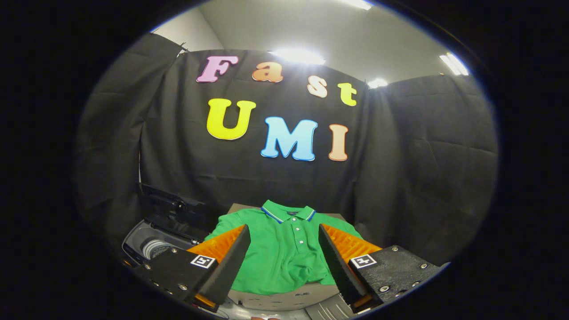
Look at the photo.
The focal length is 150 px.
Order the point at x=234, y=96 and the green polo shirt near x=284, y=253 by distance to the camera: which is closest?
green polo shirt near x=284, y=253
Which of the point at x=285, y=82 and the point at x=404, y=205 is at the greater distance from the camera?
point at x=285, y=82
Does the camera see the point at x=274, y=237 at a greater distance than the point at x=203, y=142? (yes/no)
No
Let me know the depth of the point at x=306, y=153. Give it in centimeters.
97.5
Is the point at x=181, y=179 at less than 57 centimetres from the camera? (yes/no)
No
